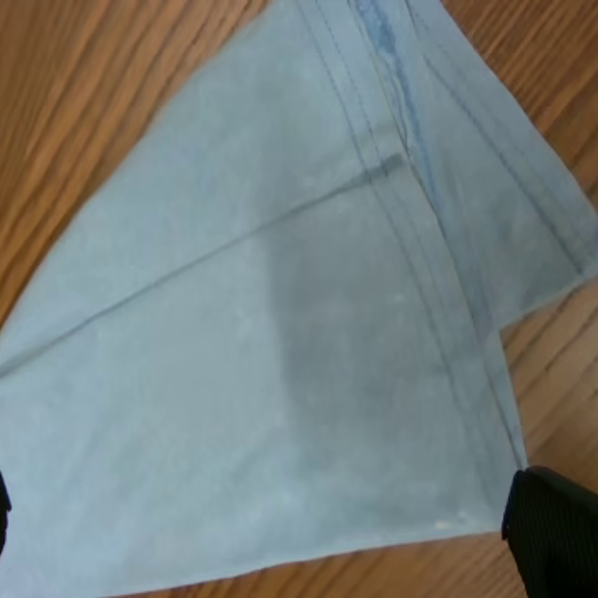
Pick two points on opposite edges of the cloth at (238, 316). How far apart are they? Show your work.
True span ≈ 22.8 cm
Opposite edges: (93, 197), (496, 529)
Span in pixels = √((496 - 93)² + (529 - 197)²) = 522 px
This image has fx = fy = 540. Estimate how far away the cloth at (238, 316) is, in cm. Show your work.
Distance = focal length × true span / span in pixels = 540 × 22.8 / 522 = 23.6 cm
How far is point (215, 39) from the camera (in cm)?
20.5
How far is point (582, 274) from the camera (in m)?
0.199
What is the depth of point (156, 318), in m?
0.243
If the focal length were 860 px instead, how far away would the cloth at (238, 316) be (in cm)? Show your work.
Distance = focal length × true span / span in pixels = 860 × 22.8 / 522 = 37.6 cm
